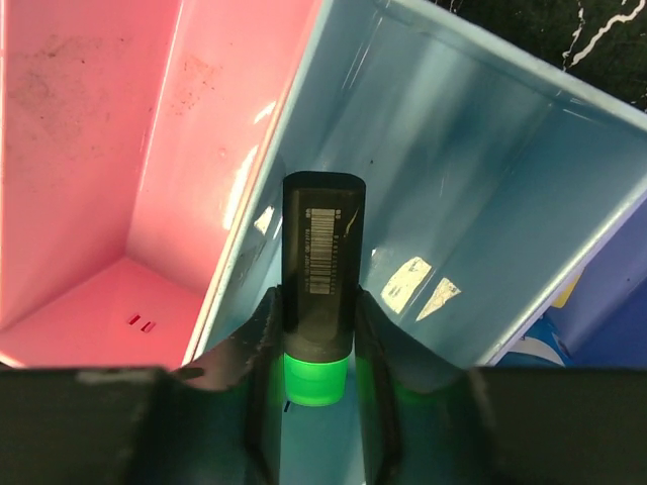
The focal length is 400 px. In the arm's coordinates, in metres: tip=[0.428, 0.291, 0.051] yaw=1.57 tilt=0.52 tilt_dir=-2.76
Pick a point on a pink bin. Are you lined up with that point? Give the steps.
Pink bin: pixel (143, 105)
Spot straight below the gripper: (322, 298)
Error right in the picture: about -0.077 m
Error up in the picture: about 0.068 m
Picture right, in the arm's axes = (cos(yaw), sin(yaw)) = (cos(1.57), sin(1.57)) = (0.001, 1.000)
Picture up, in the arm's axes = (-sin(yaw), cos(yaw)) = (-1.000, 0.001)
Move = error right * picture right + error up * picture up = -0.077 * (0.001, 1.000) + 0.068 * (-1.000, 0.001) = (-0.068, -0.077) m
New position = tip + move = (0.428, 0.291) + (-0.068, -0.077) = (0.360, 0.214) m
Length of the move = sqrt((-0.068)^2 + (-0.077)^2) = 0.103 m
Lined up (within 0.02 m)? 0.103 >= 0.02, so no
